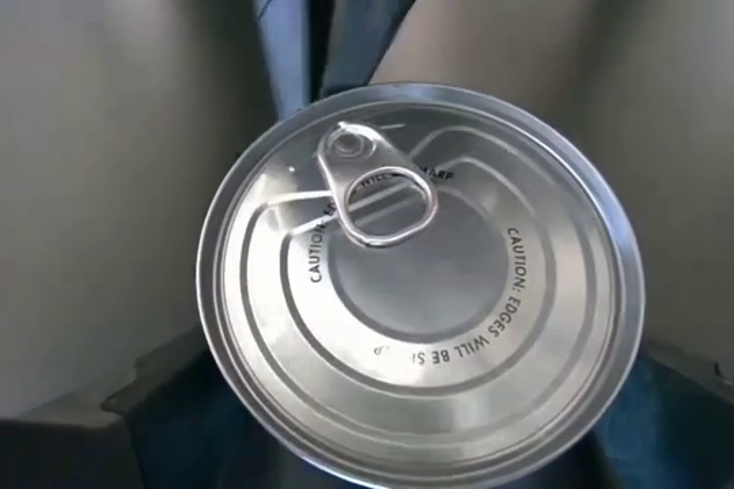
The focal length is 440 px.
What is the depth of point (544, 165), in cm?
8.4
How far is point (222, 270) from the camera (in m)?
0.082
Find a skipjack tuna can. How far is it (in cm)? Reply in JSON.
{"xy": [422, 276], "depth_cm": 8.1}
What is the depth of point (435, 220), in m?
0.084
